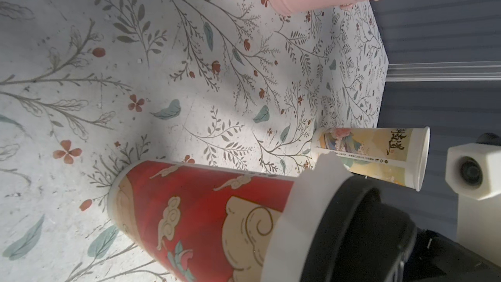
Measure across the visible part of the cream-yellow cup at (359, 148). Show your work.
True span ≈ 16.9 cm
Edges: (312, 141), (426, 159)
Span in the image = sqrt((426 - 312)^2 + (159 - 141)^2) = 115 px
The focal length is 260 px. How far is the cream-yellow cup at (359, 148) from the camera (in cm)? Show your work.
Depth = focal length * true span / span in the image = 260 * 16.9 / 115 = 38.2 cm
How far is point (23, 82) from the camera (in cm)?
14.6
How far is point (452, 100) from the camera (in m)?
0.750
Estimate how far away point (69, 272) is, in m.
0.177
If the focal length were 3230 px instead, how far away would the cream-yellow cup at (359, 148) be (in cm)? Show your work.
Depth = focal length * true span / span in the image = 3230 * 16.9 / 115 = 474.7 cm
